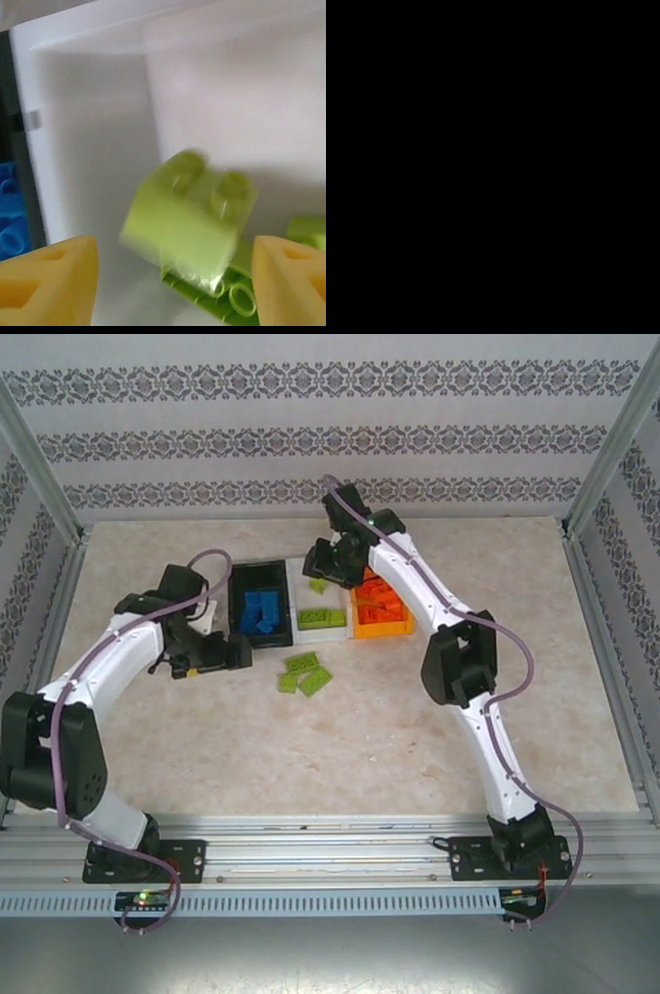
TCP lateral offset to the white bin near (246, 76) (millimetres) = right 35
forward distance from the fingertips along the approach axis to the white bin near (246, 76) (millimetres) = 97
